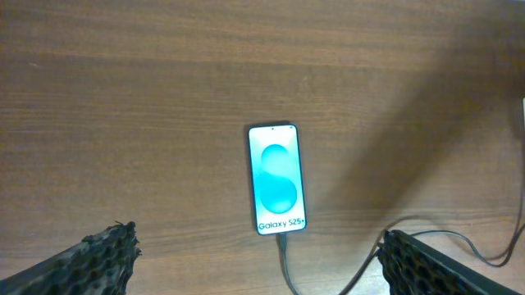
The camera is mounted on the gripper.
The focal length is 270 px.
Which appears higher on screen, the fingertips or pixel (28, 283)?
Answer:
the fingertips
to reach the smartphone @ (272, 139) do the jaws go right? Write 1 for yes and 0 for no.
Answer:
1
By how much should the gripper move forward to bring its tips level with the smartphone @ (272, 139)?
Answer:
approx. 29.1 centimetres
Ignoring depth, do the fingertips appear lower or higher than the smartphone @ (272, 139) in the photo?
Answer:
lower
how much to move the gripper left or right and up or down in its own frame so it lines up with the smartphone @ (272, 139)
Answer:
right 1.5 centimetres / down 9.1 centimetres
